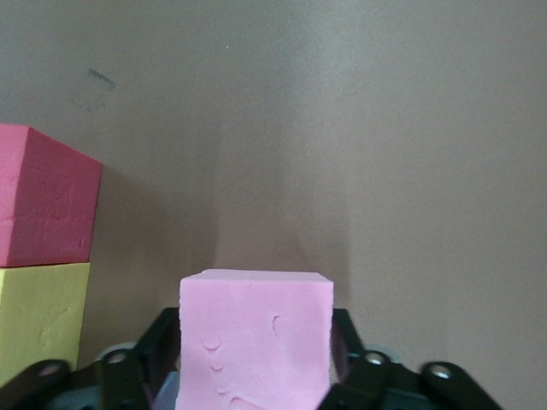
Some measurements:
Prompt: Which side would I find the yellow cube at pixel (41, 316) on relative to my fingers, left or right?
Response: Should be left.

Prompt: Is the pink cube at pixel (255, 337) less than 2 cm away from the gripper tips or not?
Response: No

